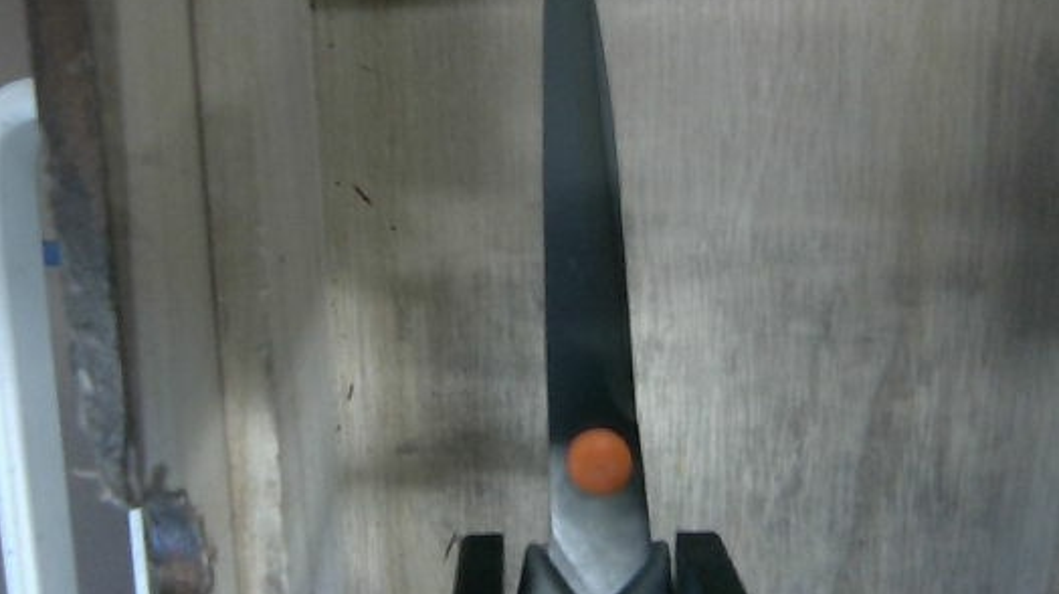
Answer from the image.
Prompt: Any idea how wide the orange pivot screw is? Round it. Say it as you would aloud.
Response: one centimetre

